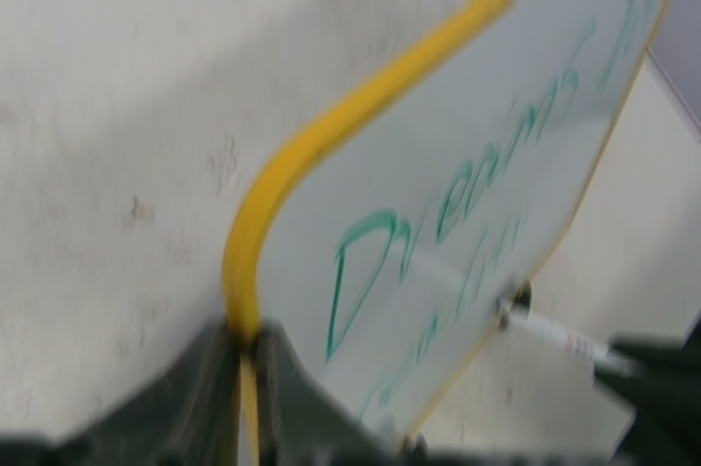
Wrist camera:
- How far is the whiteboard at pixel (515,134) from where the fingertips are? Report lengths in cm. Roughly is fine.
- 16 centimetres
